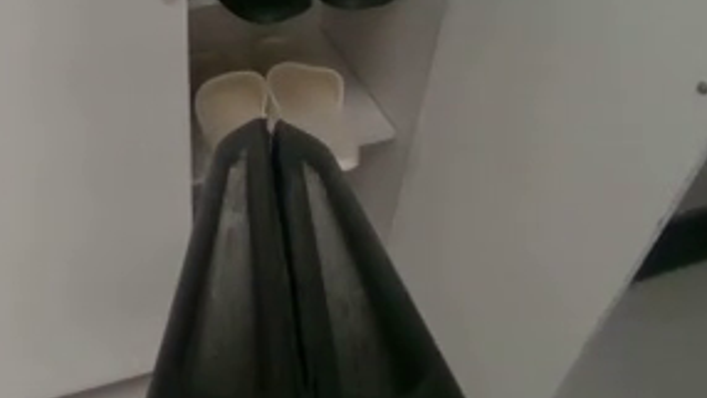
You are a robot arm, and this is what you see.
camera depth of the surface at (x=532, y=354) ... 35.5 in
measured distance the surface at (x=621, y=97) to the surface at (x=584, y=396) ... 26.3 in
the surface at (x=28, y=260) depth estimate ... 29.4 in
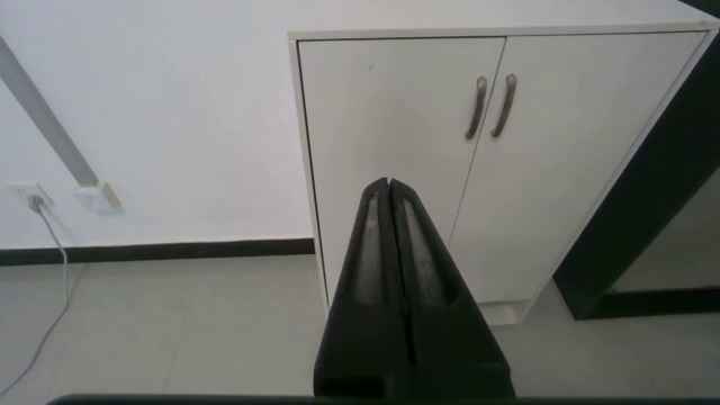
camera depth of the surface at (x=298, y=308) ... 45.0 in
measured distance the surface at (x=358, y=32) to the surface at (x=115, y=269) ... 46.5 in
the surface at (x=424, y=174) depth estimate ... 25.7 in
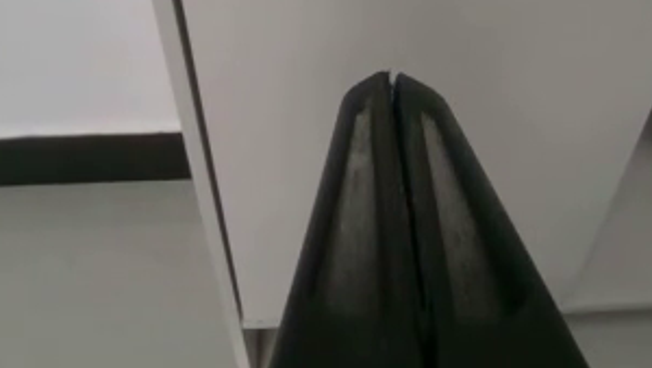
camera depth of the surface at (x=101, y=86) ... 31.0 in
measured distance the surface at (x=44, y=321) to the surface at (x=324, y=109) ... 20.4 in
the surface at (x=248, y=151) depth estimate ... 17.1 in
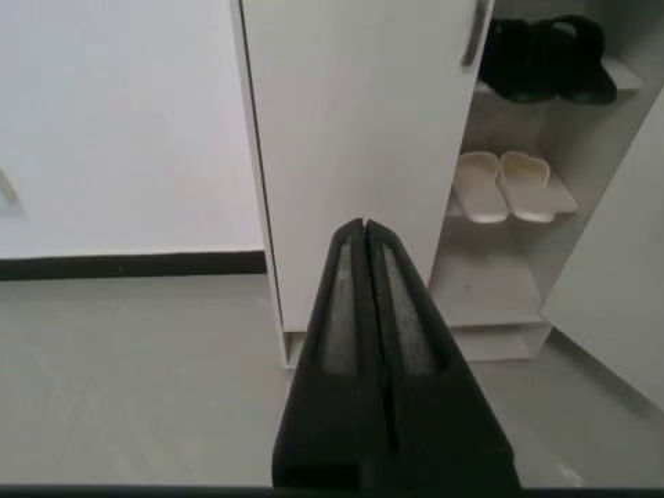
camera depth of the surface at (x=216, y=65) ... 32.9 in
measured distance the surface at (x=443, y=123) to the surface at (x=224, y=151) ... 20.5 in
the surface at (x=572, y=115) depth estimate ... 33.5 in
